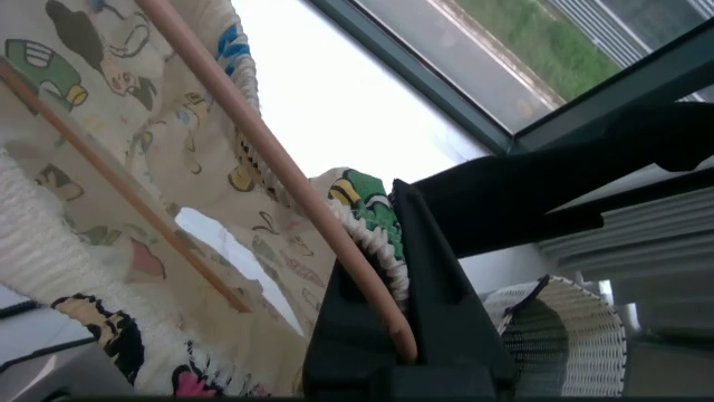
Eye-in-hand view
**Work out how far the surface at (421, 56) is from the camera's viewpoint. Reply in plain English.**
The depth of the surface at (421, 56) is 110.3 centimeters.

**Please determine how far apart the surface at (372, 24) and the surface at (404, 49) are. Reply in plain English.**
The surface at (372, 24) and the surface at (404, 49) sit about 12.2 centimeters from each other.

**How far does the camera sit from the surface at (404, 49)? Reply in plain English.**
From where the picture was taken, the surface at (404, 49) is about 108.8 centimeters away.

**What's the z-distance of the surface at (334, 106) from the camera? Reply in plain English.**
The surface at (334, 106) is at a depth of 100.6 centimeters.

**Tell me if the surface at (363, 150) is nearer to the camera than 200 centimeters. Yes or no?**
yes

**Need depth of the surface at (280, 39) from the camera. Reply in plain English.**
Along the camera's viewing axis, the surface at (280, 39) is 100.2 centimeters out.

